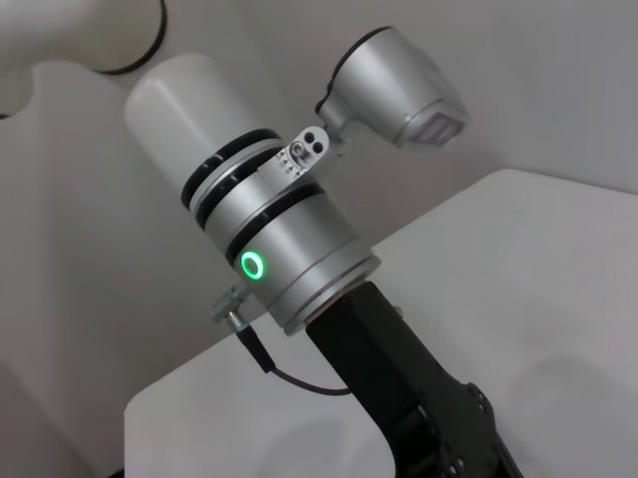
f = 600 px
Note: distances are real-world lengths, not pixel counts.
distance from point 619,213 to point 220,384 is roughly 469 millimeters
The distance from point 215,403 to point 594,193 is 477 millimeters.
Point 220,384 appears at a camera distance of 699 millimeters.
Between point 488,204 and point 619,213, the one that comes first in depth is point 619,213.
The segment joining point 609,229 and point 488,204 has a length of 180 millimeters.
